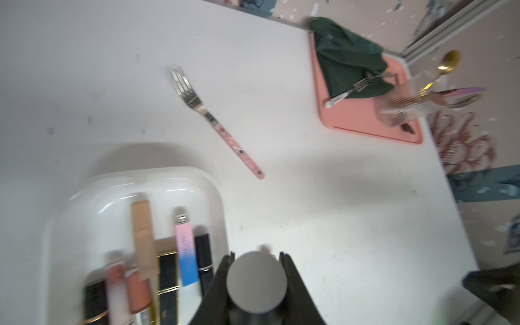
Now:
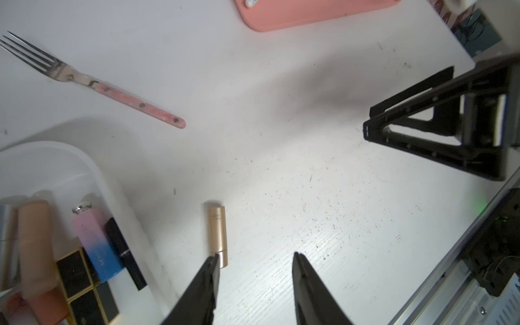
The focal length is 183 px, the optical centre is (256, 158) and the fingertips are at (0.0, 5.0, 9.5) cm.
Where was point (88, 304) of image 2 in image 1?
[170, 300]
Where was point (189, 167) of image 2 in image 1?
[257, 212]
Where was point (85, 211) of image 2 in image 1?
[187, 222]
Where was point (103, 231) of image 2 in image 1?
[194, 243]
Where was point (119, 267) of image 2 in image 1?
[196, 278]
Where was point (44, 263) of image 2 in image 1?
[152, 254]
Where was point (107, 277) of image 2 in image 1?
[186, 283]
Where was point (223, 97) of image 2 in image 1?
[292, 165]
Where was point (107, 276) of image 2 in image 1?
[186, 283]
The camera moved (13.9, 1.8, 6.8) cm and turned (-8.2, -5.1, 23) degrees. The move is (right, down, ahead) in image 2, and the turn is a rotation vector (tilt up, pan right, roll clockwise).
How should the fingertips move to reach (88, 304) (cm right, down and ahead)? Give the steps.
Same point in image 1: (170, 300)
Lens distortion: small
Without the rotation = (170, 300) rotated by (8.2, 5.1, -23) degrees = (245, 276)
Shift in x = 245 - 88 = 157 px
Pixels from centre = 245 - 256 = -11 px
Depth = (focal length * move right - pixels from centre * move ahead) / shift = (183 * 13.9 - (-11) * 6.8) / 157 = (2543.7 - (-74.8)) / 157 = 2618.5 / 157 = 16.7 cm
Right of the camera ~ -15.4 cm
Down from the camera ~ 12.5 cm
Offset = (right, down, depth) - fingertips = (-15.4, 12.5, 16.7) - (0.0, 5.0, 9.5) = (-15.4, 7.5, 7.2) cm
Between the fingers? no
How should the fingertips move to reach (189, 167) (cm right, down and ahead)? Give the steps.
Same point in image 1: (257, 212)
Lens distortion: small
Without the rotation = (257, 212) rotated by (8.2, 5.1, -23) degrees = (288, 178)
Shift in x = 288 - 189 = 99 px
Pixels from centre = 288 - 256 = 32 px
Depth = (focal length * move right - pixels from centre * move ahead) / shift = (183 * 13.9 - 32 * 6.8) / 99 = (2543.7 - 217.6) / 99 = 2326.1 / 99 = 23.5 cm
Right of the camera ~ -8.6 cm
Down from the camera ~ 1.0 cm
Offset = (right, down, depth) - fingertips = (-8.6, 1.0, 23.5) - (0.0, 5.0, 9.5) = (-8.6, -4.0, 14.0) cm
Between the fingers? no
